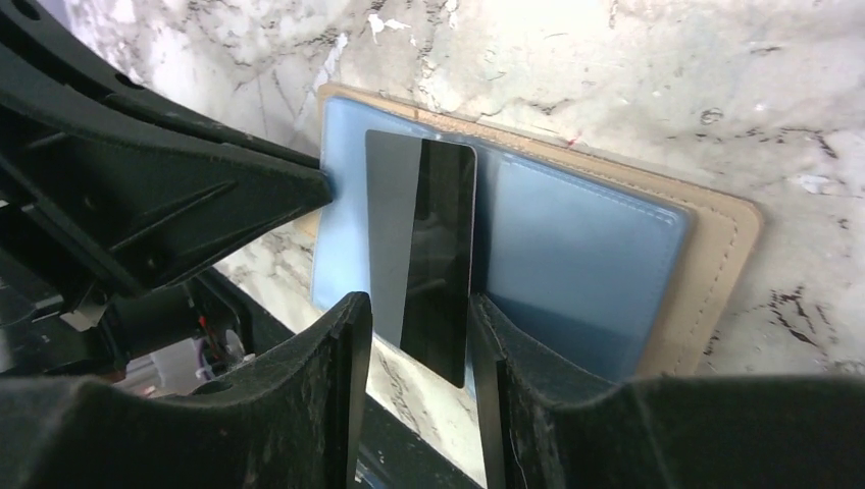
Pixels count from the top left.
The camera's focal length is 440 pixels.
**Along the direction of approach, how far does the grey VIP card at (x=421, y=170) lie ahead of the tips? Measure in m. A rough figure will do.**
Approximately 0.03 m

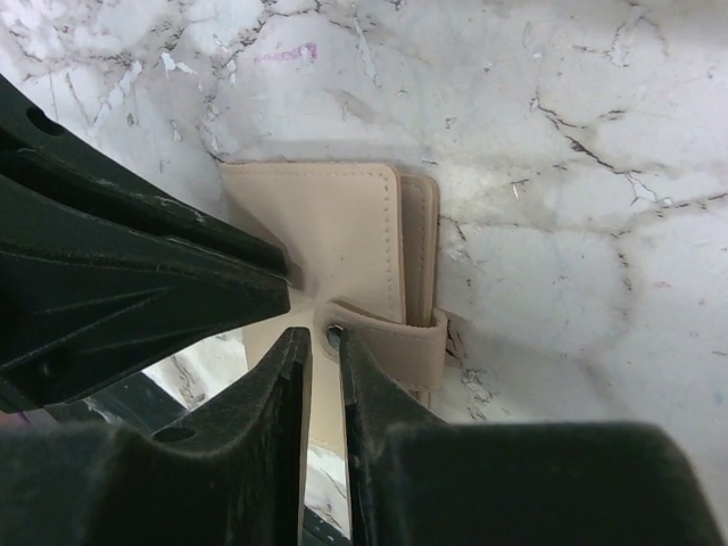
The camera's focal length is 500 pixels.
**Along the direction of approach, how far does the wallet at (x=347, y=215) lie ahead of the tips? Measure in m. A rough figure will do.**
Approximately 0.03 m

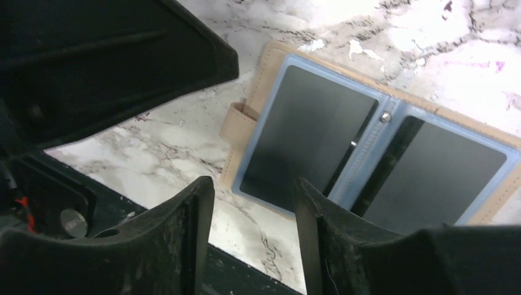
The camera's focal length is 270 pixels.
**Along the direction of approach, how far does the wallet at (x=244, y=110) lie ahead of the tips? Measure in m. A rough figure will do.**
Approximately 0.05 m

